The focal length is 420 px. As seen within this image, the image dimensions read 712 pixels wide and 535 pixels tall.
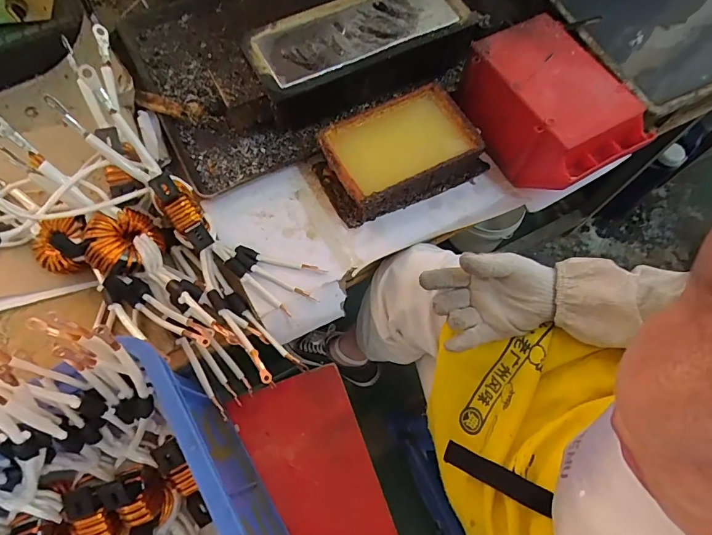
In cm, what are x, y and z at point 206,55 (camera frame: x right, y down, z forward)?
(-25.0, -35.6, 70.8)

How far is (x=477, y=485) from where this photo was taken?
0.45 metres

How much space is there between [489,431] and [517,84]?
0.45 meters

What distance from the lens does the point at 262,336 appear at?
0.55 m

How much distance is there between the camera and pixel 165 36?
28.45 inches

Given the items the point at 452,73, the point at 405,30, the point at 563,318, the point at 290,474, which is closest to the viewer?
the point at 563,318

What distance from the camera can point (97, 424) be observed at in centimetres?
43.2

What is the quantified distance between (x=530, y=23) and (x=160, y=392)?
67.8cm

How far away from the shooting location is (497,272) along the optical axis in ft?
1.51

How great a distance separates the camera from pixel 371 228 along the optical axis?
0.60m

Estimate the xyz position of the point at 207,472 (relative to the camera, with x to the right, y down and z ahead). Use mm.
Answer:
(-132, 182, 375)

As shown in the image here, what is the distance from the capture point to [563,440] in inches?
17.10

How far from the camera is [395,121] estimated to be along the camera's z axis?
607mm

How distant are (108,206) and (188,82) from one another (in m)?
0.28

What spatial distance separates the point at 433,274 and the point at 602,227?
1347mm

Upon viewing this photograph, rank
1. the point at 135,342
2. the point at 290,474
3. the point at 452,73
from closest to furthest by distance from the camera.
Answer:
1. the point at 135,342
2. the point at 290,474
3. the point at 452,73

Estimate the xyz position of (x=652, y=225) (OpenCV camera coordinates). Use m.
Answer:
(1.089, -0.153, 1.552)

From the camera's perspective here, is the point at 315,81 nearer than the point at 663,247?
Yes

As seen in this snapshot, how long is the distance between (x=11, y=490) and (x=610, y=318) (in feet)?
2.08

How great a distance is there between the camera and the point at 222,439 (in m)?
0.53

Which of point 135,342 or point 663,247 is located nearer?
point 135,342

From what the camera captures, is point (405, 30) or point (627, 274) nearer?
point (627, 274)

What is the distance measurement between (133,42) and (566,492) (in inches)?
33.35
